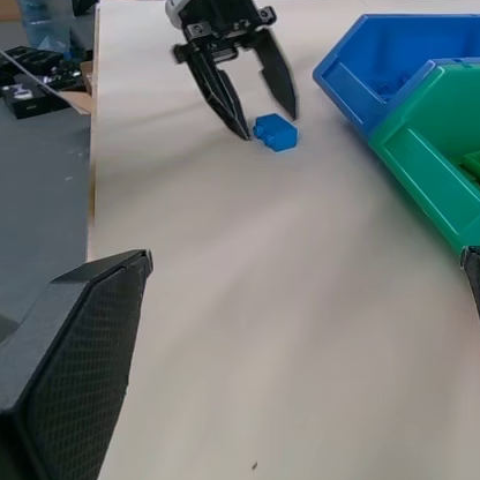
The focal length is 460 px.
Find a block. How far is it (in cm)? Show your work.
Position in the image: (276, 133)
Edges: (256, 118), (295, 147)
Size in the image = √((295 − 256)² + (147 − 118)²) = 49 px
Real size ≈ 3.7 cm
Depth = focal length × real size ÷ size in the image = 460 × 3.7 ÷ 49 = 34.7 cm
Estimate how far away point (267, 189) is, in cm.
30.5
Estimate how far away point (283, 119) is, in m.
0.35
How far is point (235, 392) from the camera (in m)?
0.19
